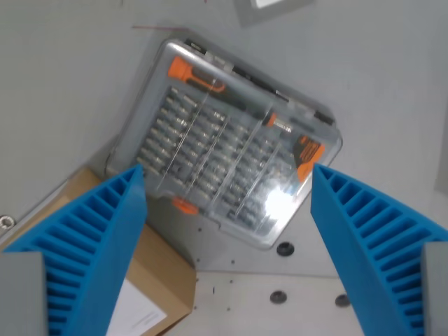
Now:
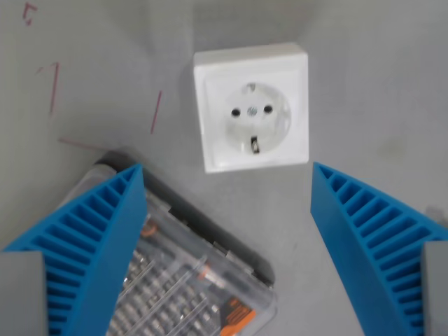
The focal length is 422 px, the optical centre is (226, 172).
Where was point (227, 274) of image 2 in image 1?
[293, 119]
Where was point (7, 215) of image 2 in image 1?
[104, 106]
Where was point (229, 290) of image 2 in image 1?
[297, 131]
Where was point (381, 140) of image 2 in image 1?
out of view
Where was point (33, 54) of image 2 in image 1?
out of view
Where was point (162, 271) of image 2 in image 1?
[237, 126]
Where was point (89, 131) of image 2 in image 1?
[154, 14]
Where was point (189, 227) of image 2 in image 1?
[251, 81]
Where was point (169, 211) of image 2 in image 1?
[233, 70]
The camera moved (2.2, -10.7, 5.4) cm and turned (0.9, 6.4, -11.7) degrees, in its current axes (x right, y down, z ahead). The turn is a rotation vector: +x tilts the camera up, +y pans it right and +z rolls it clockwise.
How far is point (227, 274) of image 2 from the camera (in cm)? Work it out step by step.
Same point in image 1: (293, 119)
Lens distortion: small
Without the rotation = (293, 119) rotated by (-0.9, -6.4, 11.7) degrees = (254, 136)
Disparity in y = 136 - 274 = -138 px
Pixels from centre = 136 - 172 = -36 px
Depth = (focal length · move down - pixels from centre · move ahead) / disparity = (422 · (-10.7) - (-36) · 5.4) / (-138) = (-4515.4 - (-194.4)) / (-138) = -4321 / (-138) = 31.3 cm
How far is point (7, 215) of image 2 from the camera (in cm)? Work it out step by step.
Same point in image 1: (104, 106)
Lens distortion: small
Without the rotation = (104, 106) rotated by (-0.9, -6.4, 11.7) degrees = (68, 81)
Disparity in y = 81 - 215 = -134 px
Pixels from centre = 81 - 172 = -91 px
Depth = (focal length · move down - pixels from centre · move ahead) / disparity = (422 · (-10.7) - (-91) · 5.4) / (-134) = (-4515.4 - (-491.4)) / (-134) = -4024 / (-134) = 30.0 cm
